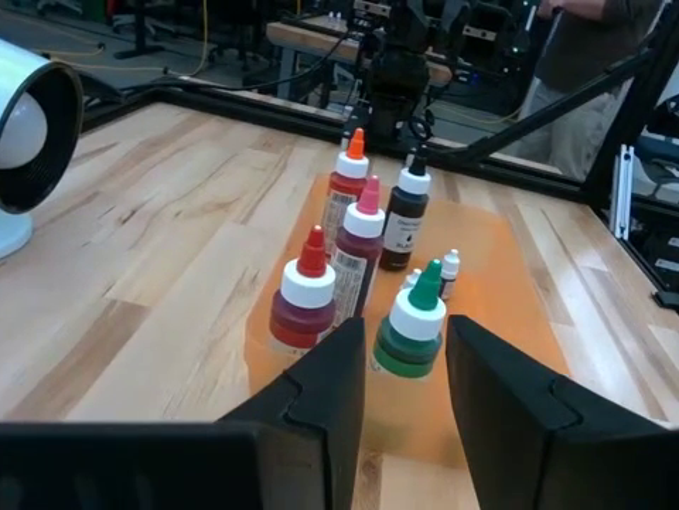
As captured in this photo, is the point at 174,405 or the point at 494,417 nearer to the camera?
the point at 494,417

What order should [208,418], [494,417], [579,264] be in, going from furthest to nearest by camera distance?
[579,264] > [208,418] > [494,417]

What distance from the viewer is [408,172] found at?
402 mm

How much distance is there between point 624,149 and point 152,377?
0.722 m

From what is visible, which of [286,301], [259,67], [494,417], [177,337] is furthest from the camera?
[259,67]

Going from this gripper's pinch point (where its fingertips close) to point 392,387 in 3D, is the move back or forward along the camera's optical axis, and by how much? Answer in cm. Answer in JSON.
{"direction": "forward", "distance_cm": 12.4}

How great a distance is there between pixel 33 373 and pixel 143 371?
0.059m

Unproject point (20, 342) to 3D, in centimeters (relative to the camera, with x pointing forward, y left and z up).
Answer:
(29.2, 19.6, -5.4)

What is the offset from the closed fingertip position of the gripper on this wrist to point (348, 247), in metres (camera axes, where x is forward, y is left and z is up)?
(0.206, 0.010, 0.026)

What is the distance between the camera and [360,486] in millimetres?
248

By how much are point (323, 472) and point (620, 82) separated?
0.755 metres

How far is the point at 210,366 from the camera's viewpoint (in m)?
0.303

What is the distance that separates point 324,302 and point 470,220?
0.262 m

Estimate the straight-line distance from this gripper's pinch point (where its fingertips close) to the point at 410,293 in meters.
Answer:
0.124

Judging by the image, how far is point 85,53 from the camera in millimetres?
3974

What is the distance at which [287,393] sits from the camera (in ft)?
0.225

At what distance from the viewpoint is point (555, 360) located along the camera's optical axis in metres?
0.268

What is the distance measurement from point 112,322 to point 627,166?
0.718 meters

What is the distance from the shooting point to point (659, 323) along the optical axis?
0.456m

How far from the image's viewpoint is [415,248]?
47.3 cm

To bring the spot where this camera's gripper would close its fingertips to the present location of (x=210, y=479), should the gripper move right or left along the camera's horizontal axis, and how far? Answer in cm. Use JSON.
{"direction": "left", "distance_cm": 2.7}

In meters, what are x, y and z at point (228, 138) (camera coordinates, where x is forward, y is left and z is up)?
(0.675, 0.159, 0.169)

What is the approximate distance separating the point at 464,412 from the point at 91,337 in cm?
28.6

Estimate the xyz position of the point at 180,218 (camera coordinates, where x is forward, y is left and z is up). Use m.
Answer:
(0.456, 0.154, 0.035)

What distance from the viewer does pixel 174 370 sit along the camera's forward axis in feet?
0.968

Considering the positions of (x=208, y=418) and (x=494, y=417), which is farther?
(x=208, y=418)
